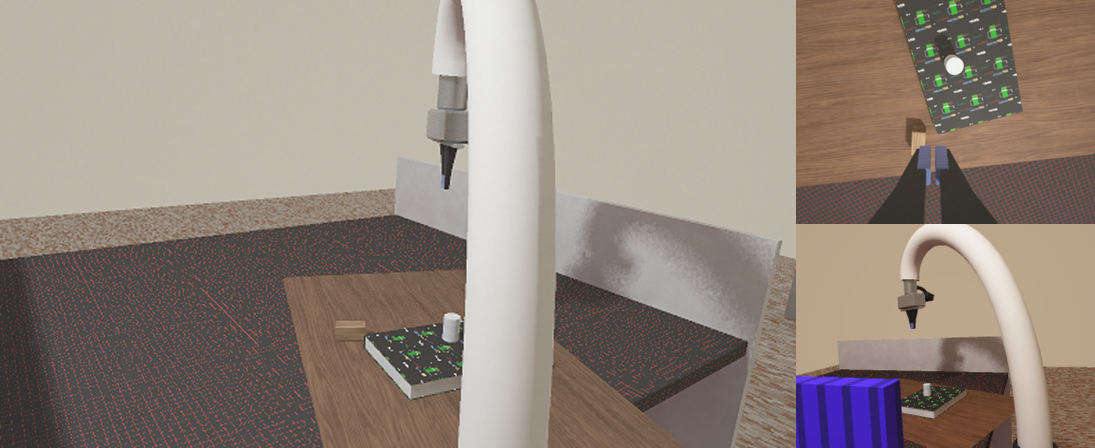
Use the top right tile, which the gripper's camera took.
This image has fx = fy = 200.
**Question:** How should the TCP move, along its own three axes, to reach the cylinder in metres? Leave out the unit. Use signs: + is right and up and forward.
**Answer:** (+0.031, +0.023, +0.202)

